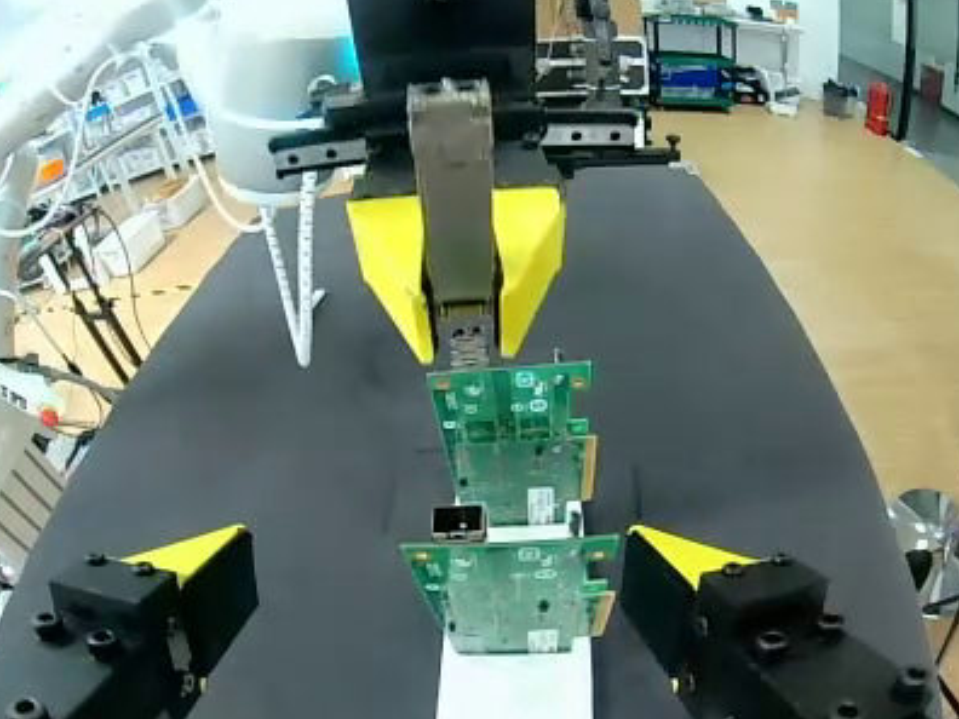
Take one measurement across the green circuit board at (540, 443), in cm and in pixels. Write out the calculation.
True size ~ 6.6 cm
Edges: (446, 450), (594, 440)
Size in the image = sqrt((594 - 446)**2 + (450 - 440)**2) = 148 px
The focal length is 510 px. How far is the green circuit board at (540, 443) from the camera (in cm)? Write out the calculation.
Depth = focal length * true size / size in the image = 510 * 6.6 / 148 = 22.7 cm
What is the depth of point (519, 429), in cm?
21.6
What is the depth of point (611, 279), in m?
0.48
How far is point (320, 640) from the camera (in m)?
0.26
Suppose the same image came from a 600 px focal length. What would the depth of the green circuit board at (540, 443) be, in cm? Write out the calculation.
Depth = focal length * true size / size in the image = 600 * 6.6 / 148 = 26.8 cm
